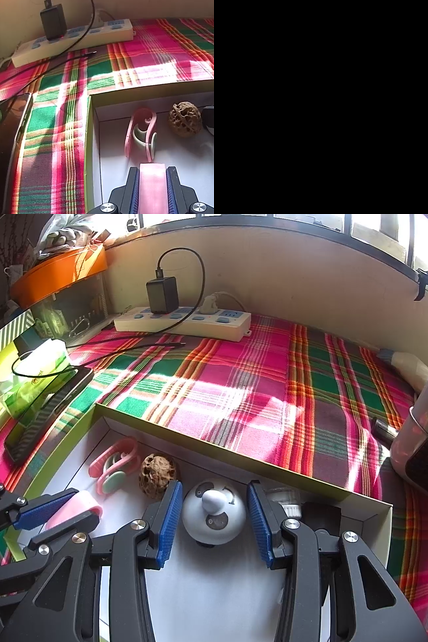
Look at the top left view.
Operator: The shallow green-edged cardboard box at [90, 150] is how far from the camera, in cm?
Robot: It's about 12.7 cm away.
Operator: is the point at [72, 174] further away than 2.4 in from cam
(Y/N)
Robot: Y
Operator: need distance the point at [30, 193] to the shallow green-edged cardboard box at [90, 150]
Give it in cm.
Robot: Just about 7.5 cm.
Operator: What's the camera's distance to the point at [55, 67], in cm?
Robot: About 29.6 cm.
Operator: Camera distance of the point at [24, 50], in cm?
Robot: Close to 34.0 cm.
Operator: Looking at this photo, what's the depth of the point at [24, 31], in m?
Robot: It's roughly 0.409 m from the lens.
